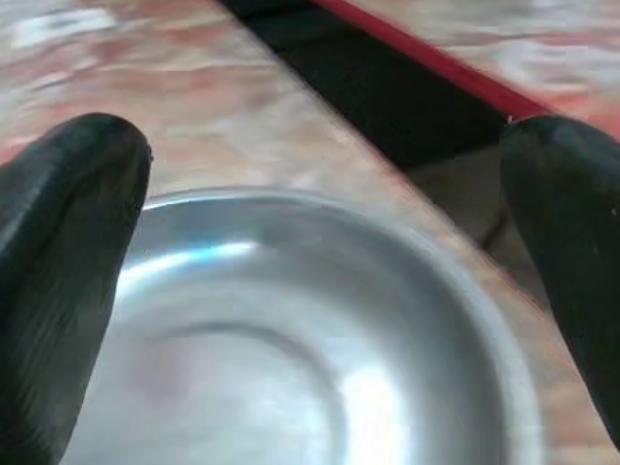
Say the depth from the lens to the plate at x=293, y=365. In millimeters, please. 192 millimeters
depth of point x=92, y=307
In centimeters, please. 8 centimeters
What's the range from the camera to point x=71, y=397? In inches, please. 3 inches
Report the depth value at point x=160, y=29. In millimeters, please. 519 millimeters
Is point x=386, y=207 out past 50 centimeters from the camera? no
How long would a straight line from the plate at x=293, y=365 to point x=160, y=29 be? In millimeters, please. 423 millimeters
